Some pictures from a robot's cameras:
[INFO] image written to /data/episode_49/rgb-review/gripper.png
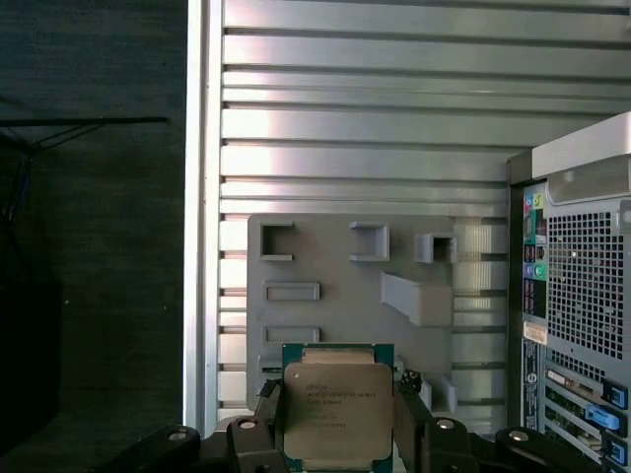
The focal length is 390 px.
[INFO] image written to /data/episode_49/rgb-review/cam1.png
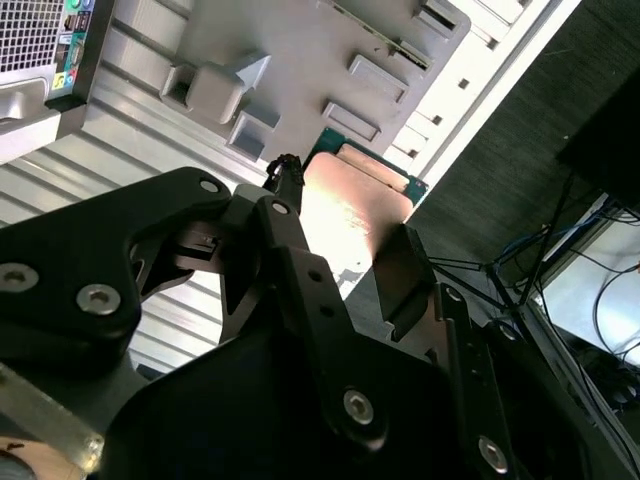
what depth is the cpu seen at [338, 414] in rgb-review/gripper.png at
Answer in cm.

15.4 cm.

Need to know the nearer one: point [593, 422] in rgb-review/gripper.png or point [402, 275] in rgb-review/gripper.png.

Point [593, 422] in rgb-review/gripper.png.

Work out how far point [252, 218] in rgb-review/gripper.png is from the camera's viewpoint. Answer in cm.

40.9 cm.

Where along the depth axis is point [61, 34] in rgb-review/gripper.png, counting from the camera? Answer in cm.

124.6 cm.

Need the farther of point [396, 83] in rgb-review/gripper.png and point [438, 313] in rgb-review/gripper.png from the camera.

Point [396, 83] in rgb-review/gripper.png.

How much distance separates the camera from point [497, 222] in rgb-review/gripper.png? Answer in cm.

42.9 cm.

